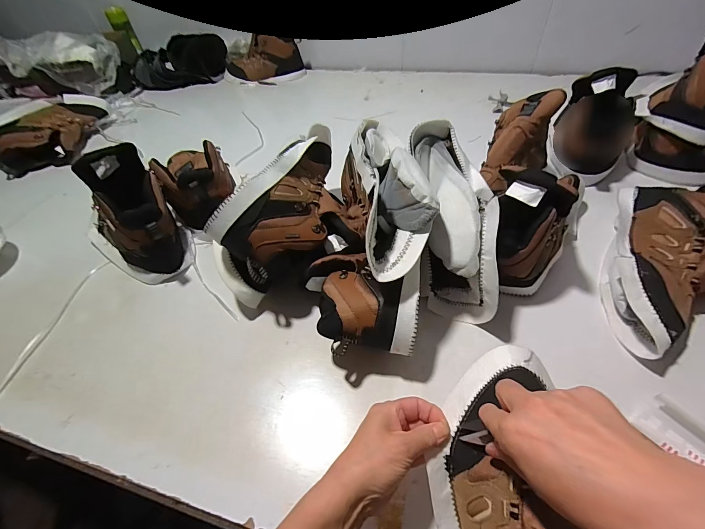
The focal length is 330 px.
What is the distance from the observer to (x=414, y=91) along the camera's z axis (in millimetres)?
988

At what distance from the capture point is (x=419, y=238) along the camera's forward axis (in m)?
0.385

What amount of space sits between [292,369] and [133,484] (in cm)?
20.5

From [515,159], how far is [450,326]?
0.305m

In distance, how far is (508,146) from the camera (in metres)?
0.539

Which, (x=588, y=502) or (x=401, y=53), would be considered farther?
(x=401, y=53)

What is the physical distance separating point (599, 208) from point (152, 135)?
1.163 m

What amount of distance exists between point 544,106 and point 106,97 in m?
1.285

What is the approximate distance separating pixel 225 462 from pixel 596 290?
539mm

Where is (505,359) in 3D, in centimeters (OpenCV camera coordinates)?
(14.6, 9.1, 31.7)

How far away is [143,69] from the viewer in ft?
3.680

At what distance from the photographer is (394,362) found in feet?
1.413

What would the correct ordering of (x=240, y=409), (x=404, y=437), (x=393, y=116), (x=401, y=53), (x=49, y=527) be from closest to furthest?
(x=404, y=437), (x=240, y=409), (x=49, y=527), (x=393, y=116), (x=401, y=53)

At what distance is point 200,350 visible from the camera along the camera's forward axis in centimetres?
47.2

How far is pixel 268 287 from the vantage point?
1.661 feet

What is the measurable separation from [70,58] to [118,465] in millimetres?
1211

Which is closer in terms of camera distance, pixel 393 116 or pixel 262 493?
pixel 262 493

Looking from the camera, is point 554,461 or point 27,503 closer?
point 554,461

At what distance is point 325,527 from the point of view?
0.255m

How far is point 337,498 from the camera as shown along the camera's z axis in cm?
25.9

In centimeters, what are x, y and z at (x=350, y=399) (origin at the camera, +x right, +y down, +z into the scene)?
(-0.2, 16.5, 40.6)

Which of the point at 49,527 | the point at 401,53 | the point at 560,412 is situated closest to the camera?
the point at 560,412

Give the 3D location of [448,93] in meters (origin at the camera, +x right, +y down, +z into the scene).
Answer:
(0.276, -0.489, 0.952)
